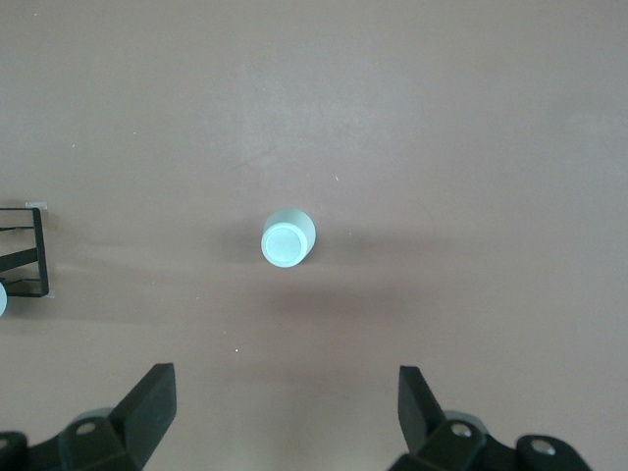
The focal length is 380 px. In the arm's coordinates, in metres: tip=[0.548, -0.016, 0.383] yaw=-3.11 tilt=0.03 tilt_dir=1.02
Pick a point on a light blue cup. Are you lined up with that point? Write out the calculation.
Light blue cup: at (288, 237)
Spot straight below the gripper: (310, 245)
Offset right in the picture ≈ -0.026 m
Offset up in the picture ≈ 0.016 m
Picture right, in the arm's axes = (cos(yaw), sin(yaw)) = (cos(-3.11), sin(-3.11)) = (-1.000, -0.032)
Picture up, in the arm's axes = (-sin(yaw), cos(yaw)) = (0.032, -1.000)
Move = offset right × picture right + offset up × picture up = -0.026 × (-1.000, -0.032) + 0.016 × (0.032, -1.000) = (0.027, -0.015) m
Target = tip + move = (0.548, -0.016) + (0.027, -0.015) = (0.575, -0.031) m
Distance to move = √(0.027² + (-0.015)²) = 0.031 m
Lined up (within 0.02 m)? 0.031 ≥ 0.02, so no
